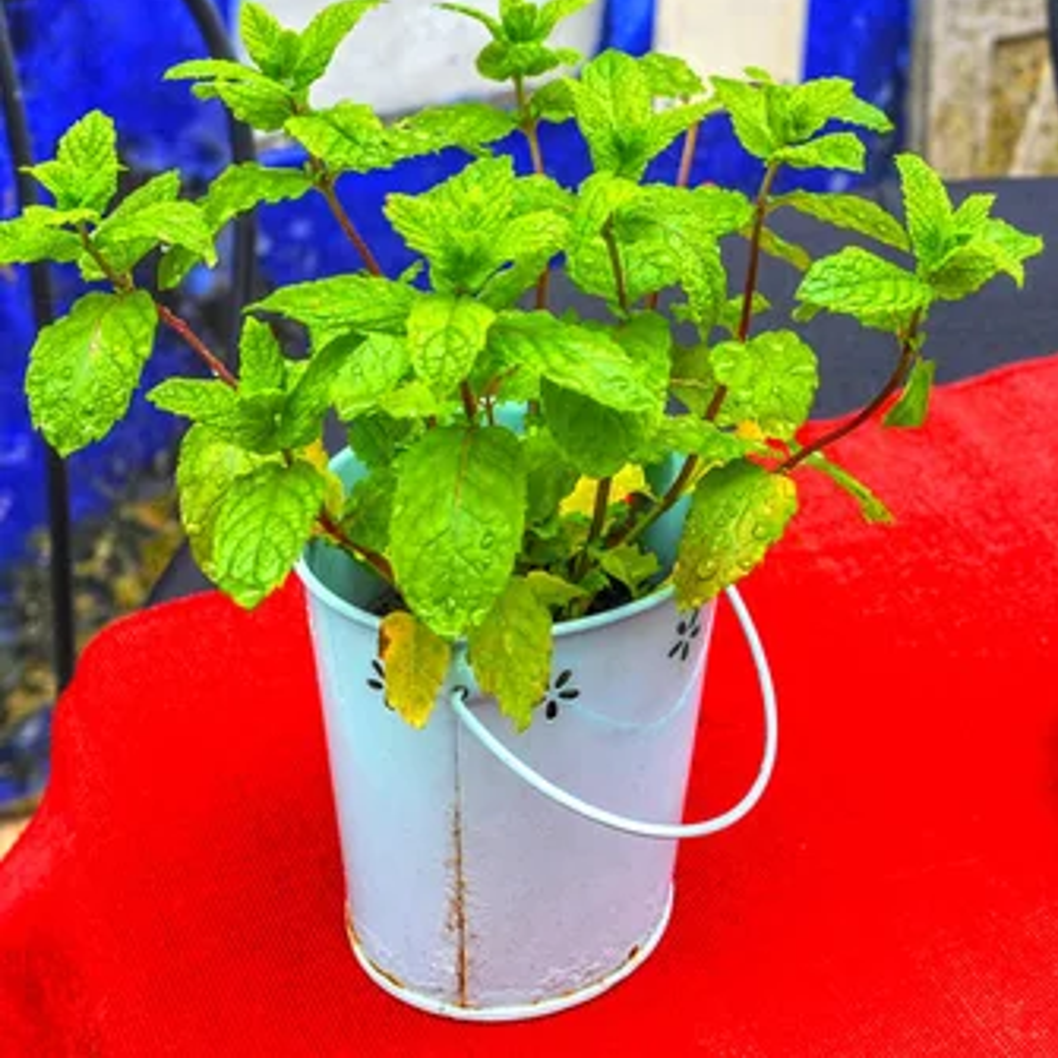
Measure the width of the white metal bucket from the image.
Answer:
13.5 centimeters.
